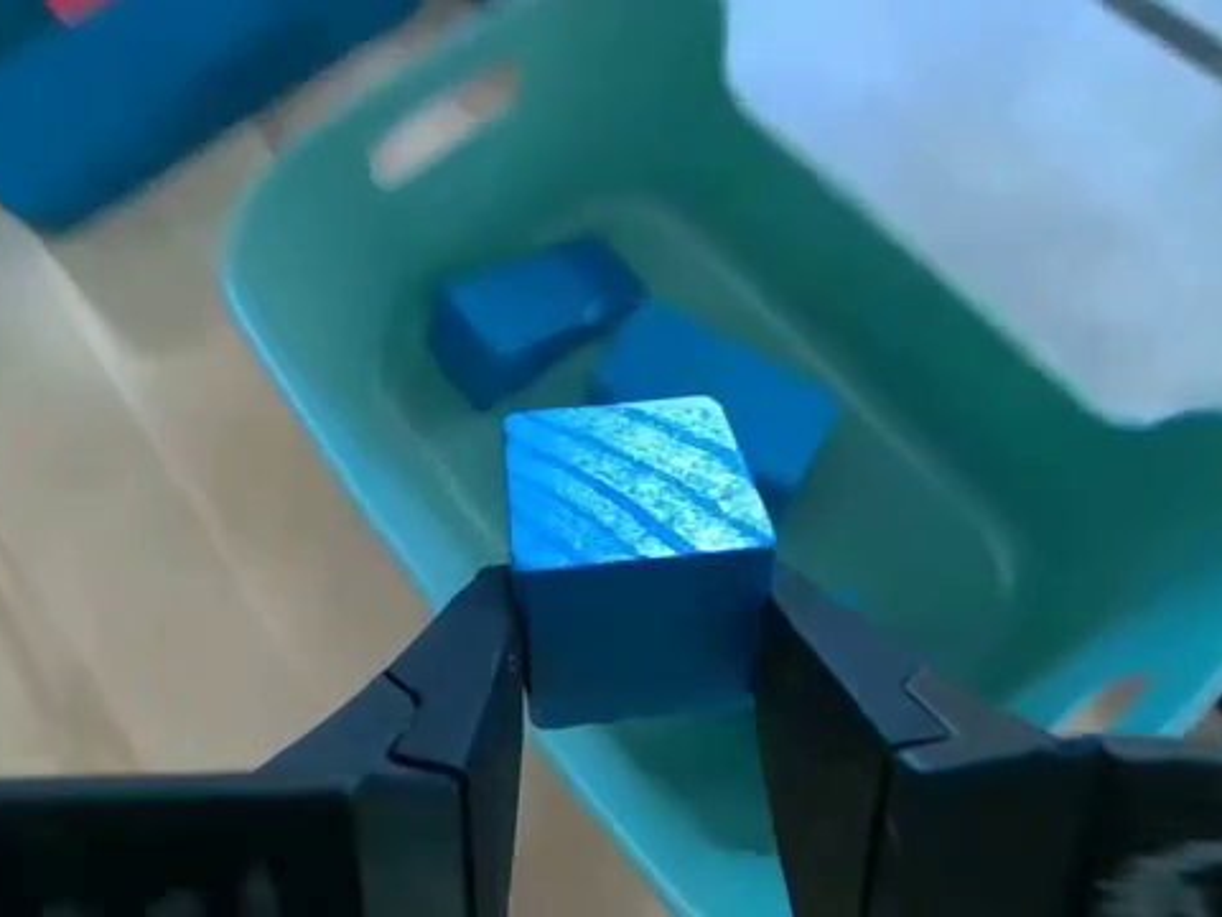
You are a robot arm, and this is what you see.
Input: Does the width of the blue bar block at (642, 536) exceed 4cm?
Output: no
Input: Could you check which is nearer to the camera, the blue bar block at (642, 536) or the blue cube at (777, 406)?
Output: the blue bar block
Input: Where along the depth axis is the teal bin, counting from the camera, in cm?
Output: about 20.3cm
